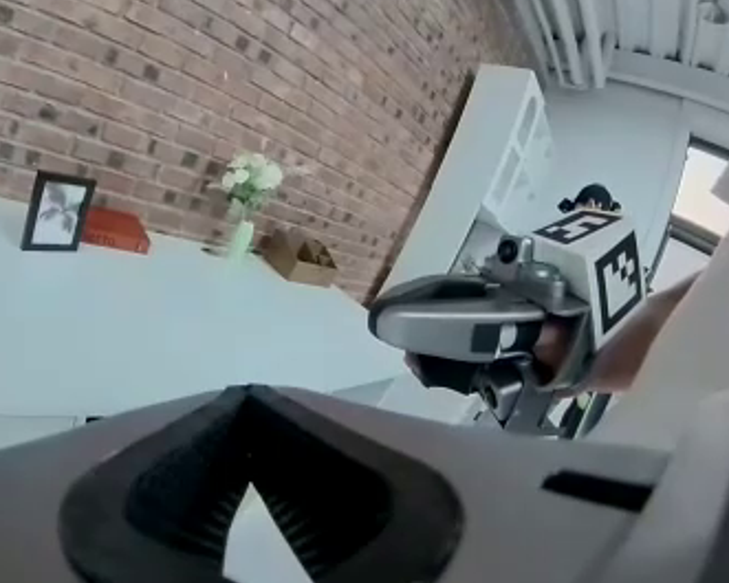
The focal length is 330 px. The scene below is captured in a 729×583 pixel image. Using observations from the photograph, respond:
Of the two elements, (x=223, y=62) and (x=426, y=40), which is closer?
(x=223, y=62)

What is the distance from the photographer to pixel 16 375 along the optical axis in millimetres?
232

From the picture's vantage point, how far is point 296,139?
975 millimetres

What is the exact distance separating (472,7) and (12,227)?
2.006 metres

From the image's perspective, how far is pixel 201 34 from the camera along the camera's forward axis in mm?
587

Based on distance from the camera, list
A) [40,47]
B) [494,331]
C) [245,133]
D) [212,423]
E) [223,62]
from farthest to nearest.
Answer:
[245,133], [223,62], [40,47], [494,331], [212,423]

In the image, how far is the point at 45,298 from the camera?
0.338 metres

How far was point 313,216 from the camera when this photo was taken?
3.969 ft

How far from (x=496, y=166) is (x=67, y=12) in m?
1.607

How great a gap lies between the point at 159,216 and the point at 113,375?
1.928ft

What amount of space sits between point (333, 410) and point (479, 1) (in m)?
2.000

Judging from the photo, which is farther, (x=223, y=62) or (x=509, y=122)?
(x=509, y=122)

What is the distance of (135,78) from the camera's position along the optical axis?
53.0 cm

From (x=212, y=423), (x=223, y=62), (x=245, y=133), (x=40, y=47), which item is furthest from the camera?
(x=245, y=133)

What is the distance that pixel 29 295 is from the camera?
0.319 meters

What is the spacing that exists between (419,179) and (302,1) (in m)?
1.016

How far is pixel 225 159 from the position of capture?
828 mm

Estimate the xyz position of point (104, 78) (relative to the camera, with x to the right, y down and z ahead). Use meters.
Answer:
(-0.549, -0.468, 0.477)

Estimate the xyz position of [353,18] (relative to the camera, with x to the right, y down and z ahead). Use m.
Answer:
(0.030, -0.876, 0.890)

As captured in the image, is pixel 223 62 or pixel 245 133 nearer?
pixel 223 62

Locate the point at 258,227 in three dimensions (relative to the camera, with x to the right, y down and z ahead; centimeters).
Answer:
(-33.9, -20.5, 104.6)

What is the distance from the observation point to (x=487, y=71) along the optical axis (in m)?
1.437

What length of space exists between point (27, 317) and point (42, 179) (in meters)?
0.243
